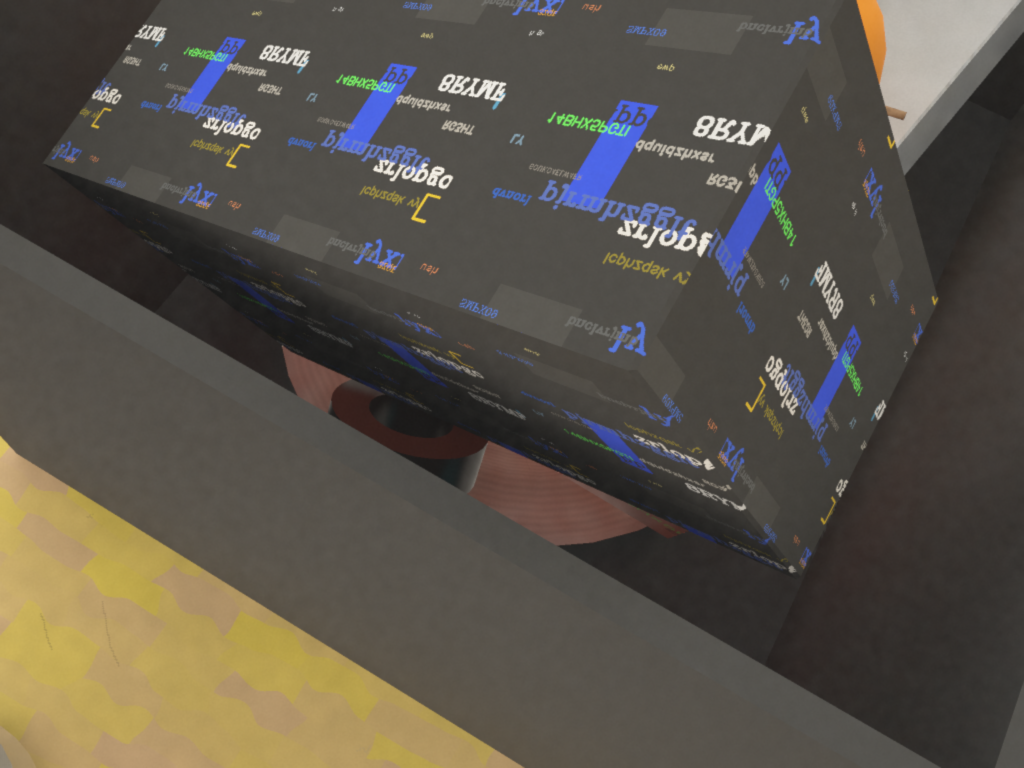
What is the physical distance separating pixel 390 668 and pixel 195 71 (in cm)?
20.8

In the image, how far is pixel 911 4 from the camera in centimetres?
37.3

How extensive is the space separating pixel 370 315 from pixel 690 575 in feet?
0.80

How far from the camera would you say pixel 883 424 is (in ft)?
1.39

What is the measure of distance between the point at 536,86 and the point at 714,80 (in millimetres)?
33

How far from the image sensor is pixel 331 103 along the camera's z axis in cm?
20.4

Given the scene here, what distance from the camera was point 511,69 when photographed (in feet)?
0.60

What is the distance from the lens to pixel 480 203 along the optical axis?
17.2 cm

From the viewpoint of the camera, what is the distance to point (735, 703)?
181 millimetres

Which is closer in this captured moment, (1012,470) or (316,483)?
(316,483)

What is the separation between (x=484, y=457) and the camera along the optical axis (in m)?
0.42

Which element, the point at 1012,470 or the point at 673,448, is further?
the point at 1012,470

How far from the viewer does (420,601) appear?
24.6cm

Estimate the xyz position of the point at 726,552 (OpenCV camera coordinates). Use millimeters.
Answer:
(86, 67, 415)

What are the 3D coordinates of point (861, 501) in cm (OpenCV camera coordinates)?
(13.0, 4.4, 38.7)

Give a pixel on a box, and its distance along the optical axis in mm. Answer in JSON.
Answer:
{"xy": [548, 226], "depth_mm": 162}

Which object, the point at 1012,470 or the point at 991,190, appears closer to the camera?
the point at 1012,470

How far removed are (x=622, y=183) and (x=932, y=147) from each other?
41.3 centimetres
